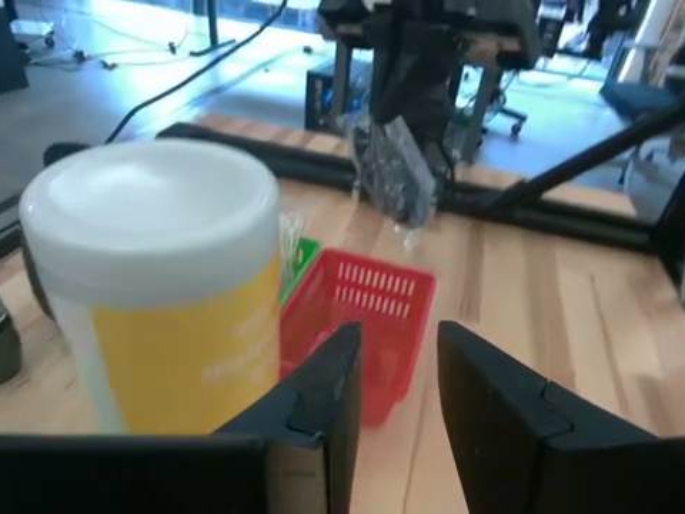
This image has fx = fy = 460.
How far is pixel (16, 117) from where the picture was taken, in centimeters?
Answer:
Approximately 293.3 cm
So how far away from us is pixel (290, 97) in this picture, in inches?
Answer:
Approximately 137.6 in
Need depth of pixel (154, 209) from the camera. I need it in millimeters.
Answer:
Approximately 191 mm
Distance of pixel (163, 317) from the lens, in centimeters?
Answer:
Approximately 18.9 cm
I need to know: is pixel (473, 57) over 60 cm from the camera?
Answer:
No
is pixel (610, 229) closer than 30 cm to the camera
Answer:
No
